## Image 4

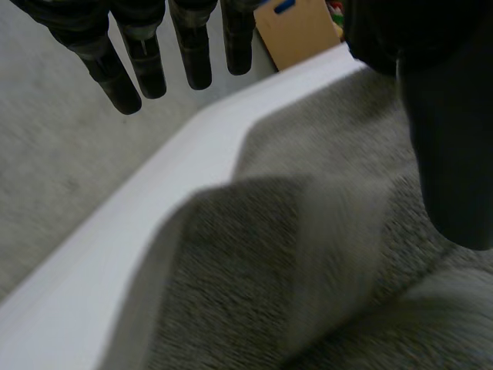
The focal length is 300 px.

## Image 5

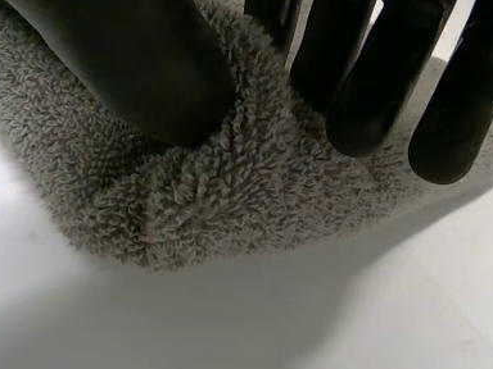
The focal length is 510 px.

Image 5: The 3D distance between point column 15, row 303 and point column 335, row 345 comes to 94 mm.
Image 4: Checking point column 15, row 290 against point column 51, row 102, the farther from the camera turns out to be point column 51, row 102.
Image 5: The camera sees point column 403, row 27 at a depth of 113 mm.
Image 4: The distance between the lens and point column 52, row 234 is 572 mm.
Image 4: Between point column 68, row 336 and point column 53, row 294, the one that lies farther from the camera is point column 53, row 294.
